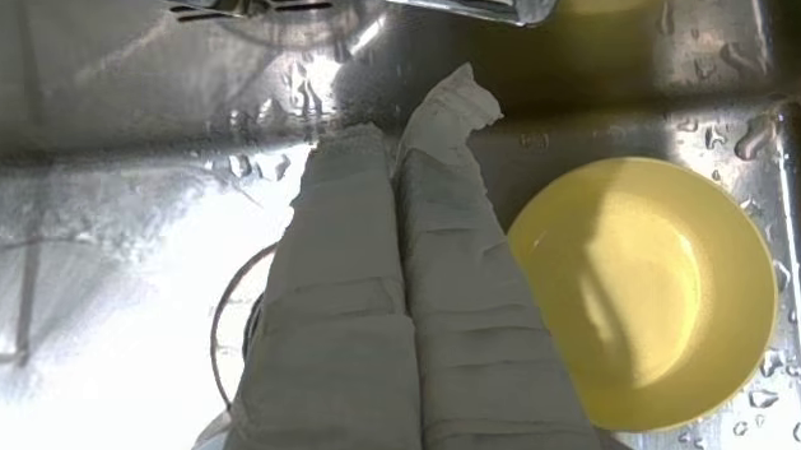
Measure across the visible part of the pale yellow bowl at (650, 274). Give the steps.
Physical size ≈ 12.4 cm
Edge pixels: (599, 162), (712, 408)
Size in the image = √((712 - 599)² + (408 - 162)²) = 271 px
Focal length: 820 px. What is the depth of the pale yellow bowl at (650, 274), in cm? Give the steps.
Distance = focal length · physical size / size in the image = 820 · 12.4 / 271 = 37.5 cm
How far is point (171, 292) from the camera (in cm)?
42.2
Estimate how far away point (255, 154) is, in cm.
42.0
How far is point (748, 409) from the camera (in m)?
0.389
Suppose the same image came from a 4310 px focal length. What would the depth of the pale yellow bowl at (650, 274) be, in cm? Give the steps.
Distance = focal length · physical size / size in the image = 4310 · 12.4 / 271 = 197.2 cm
